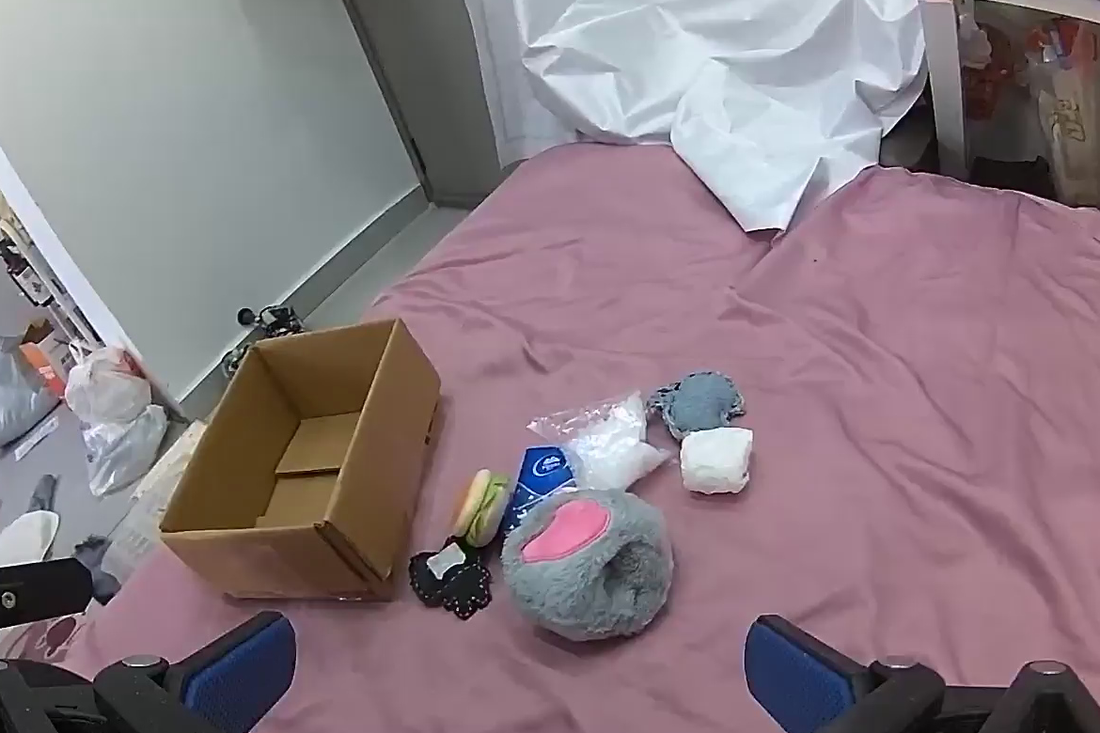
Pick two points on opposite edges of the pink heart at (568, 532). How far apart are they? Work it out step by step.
Real span ≈ 4.6 cm
Opposite edges: (539, 561), (598, 503)
Apparent span = √((598 − 539)² + (561 − 503)²) = 83 px
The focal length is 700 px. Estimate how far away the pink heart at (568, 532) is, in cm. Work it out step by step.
Depth = focal length × real span ÷ apparent span = 700 × 4.6 ÷ 83 = 38.8 cm
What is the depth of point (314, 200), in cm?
163.5
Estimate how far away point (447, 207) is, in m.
1.888
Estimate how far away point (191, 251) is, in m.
1.422
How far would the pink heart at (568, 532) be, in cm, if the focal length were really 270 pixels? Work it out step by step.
Depth = focal length × real span ÷ apparent span = 270 × 4.6 ÷ 83 = 15.0 cm
